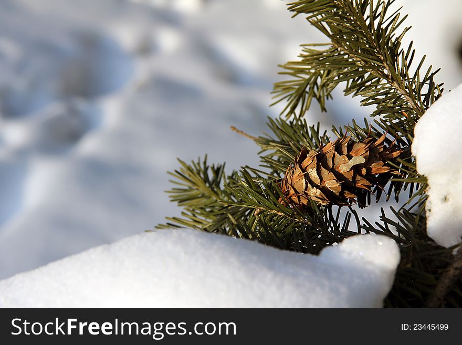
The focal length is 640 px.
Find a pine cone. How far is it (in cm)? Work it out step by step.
Location: (339, 173)
Edge pixels: (281, 189), (401, 153)
Apparent size = √((401 − 281)² + (189 − 153)²) = 125 px
Actual size ≈ 6.5 cm
Depth = focal length × actual size ÷ apparent size = 640 × 6.5 ÷ 125 = 33.3 cm
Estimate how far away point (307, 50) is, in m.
0.394
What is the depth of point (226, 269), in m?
0.261
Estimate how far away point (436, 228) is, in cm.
30.2
